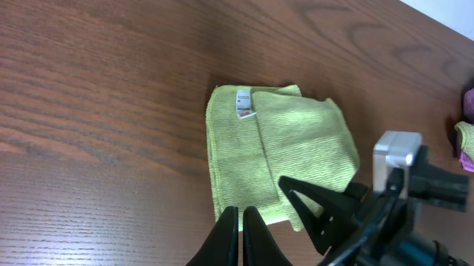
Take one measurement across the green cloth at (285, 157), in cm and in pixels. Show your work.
Physical span ~ 15.1 cm
Edge pixels: (208, 158), (357, 157)
Apparent span = sqrt((357 - 208)**2 + (158 - 157)**2) = 149 px
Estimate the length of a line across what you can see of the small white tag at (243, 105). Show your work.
Physical span ~ 3.2 cm
Edge pixels: (240, 90), (247, 117)
Apparent span = sqrt((247 - 240)**2 + (117 - 90)**2) = 28 px
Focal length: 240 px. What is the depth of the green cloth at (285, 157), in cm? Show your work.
Depth = focal length * physical span / apparent span = 240 * 15.1 / 149 = 24.3 cm
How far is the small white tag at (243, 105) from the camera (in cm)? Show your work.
Depth = focal length * physical span / apparent span = 240 * 3.2 / 28 = 27.4 cm
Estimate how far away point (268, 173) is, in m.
0.276
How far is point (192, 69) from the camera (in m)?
0.272
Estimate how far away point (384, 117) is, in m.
0.382
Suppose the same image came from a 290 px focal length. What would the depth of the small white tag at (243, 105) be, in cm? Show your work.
Depth = focal length * physical span / apparent span = 290 * 3.2 / 28 = 33.1 cm
